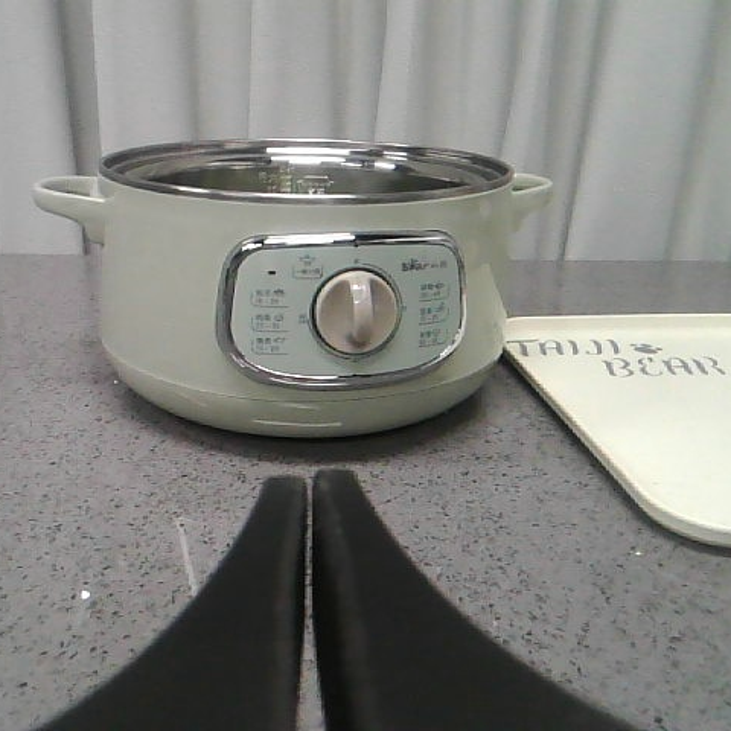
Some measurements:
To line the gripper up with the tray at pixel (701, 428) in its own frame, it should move 22.0 cm to the right and 12.9 cm down.
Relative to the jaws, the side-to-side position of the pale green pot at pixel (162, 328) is 6.7 cm to the left.
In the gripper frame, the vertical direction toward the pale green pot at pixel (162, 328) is down.
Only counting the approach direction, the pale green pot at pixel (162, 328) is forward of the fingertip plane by 25.0 cm.
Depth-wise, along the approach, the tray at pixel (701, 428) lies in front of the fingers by 26.2 cm.
